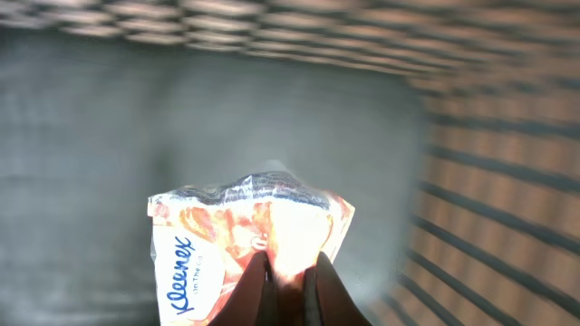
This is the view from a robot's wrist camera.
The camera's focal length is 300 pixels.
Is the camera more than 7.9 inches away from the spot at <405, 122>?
yes
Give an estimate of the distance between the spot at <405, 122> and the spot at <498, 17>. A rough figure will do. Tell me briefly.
It's about 6 inches.
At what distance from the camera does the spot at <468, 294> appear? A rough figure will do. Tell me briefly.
I'd estimate 10 inches.
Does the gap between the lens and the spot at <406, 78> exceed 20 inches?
no
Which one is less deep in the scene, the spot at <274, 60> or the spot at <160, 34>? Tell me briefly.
That's the spot at <160, 34>.
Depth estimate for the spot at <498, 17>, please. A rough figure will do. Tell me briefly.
Approximately 5 inches.
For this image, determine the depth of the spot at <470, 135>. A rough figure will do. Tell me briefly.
I'd say 9 inches.
